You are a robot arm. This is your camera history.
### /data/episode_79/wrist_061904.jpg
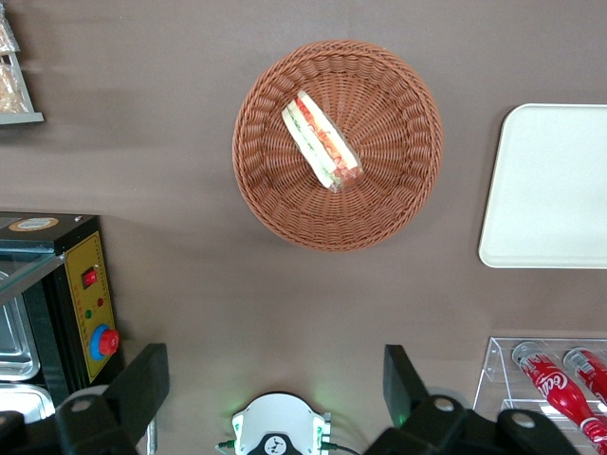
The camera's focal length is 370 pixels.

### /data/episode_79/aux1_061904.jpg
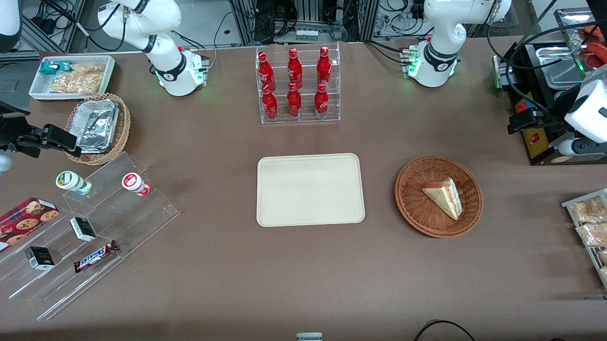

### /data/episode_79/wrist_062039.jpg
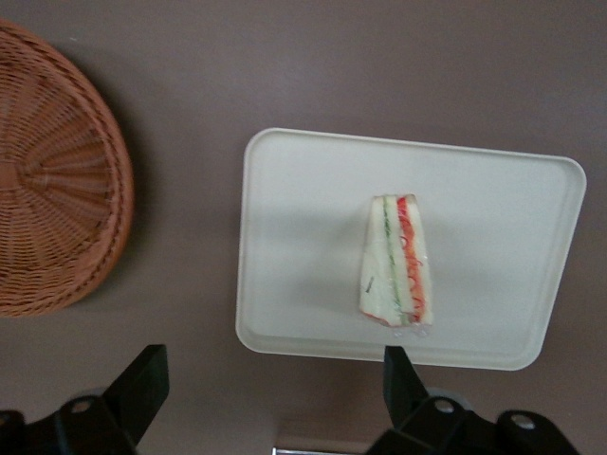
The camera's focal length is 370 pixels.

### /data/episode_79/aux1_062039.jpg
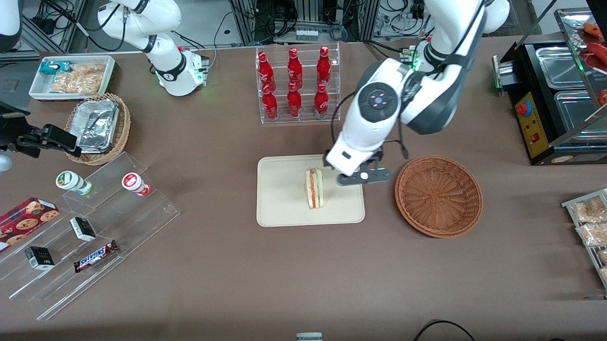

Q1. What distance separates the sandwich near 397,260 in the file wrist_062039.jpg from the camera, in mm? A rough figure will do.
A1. 377 millimetres

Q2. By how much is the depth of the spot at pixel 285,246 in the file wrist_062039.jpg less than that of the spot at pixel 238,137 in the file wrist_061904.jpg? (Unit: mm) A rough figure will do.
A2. 78 millimetres

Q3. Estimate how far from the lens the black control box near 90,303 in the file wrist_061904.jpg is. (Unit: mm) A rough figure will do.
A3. 581 millimetres

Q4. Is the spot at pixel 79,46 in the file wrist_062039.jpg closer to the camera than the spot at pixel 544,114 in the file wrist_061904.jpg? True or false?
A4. true

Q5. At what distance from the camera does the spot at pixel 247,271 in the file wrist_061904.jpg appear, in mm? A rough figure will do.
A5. 640 millimetres

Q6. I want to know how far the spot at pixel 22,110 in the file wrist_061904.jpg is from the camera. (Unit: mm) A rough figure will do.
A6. 528 millimetres

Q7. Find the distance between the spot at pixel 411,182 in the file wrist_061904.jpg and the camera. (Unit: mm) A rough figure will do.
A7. 549 millimetres

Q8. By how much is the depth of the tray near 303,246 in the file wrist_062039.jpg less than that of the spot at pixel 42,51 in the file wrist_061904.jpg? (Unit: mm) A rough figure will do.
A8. 90 millimetres

